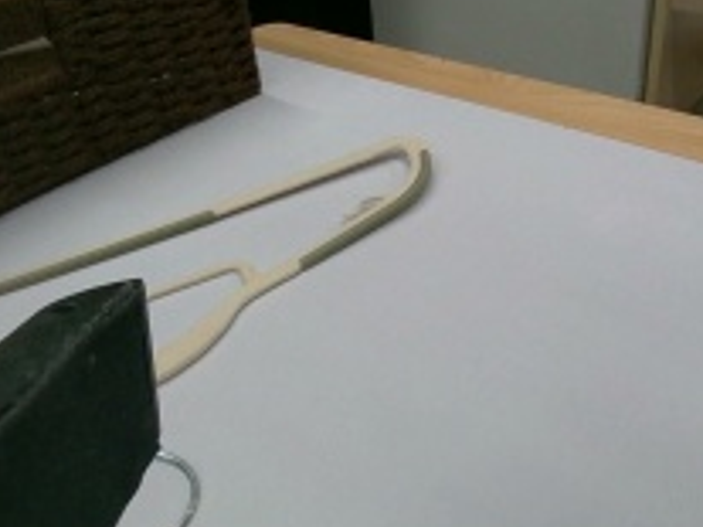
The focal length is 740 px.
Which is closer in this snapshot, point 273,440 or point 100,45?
point 273,440

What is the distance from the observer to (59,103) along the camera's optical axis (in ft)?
1.541

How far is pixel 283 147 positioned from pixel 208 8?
113mm

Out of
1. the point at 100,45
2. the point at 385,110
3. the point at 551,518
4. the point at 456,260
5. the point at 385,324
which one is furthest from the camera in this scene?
the point at 385,110

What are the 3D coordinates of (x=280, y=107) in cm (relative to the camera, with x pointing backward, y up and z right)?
(-55.2, 11.5, -5.1)

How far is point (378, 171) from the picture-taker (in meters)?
0.456

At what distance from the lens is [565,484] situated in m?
0.261

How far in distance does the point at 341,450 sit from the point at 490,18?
150.0cm

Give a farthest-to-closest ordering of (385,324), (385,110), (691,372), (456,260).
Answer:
1. (385,110)
2. (456,260)
3. (385,324)
4. (691,372)

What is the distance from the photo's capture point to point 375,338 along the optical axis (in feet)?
1.109

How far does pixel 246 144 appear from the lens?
0.511m

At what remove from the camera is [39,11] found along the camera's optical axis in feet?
1.447

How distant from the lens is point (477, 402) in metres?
0.298

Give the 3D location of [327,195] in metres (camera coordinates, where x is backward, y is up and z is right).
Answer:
(-0.442, 0.040, -0.013)

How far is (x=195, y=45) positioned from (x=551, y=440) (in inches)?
14.75

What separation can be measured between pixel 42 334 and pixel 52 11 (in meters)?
0.420

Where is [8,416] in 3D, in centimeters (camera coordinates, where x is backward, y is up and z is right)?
(-6.8, -1.4, -3.0)

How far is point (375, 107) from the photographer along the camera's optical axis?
532 mm

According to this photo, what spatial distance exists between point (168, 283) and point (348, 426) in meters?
0.143

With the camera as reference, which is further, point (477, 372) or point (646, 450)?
point (477, 372)

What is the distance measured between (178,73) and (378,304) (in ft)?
0.848

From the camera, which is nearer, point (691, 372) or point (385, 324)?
point (691, 372)

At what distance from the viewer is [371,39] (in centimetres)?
182.4
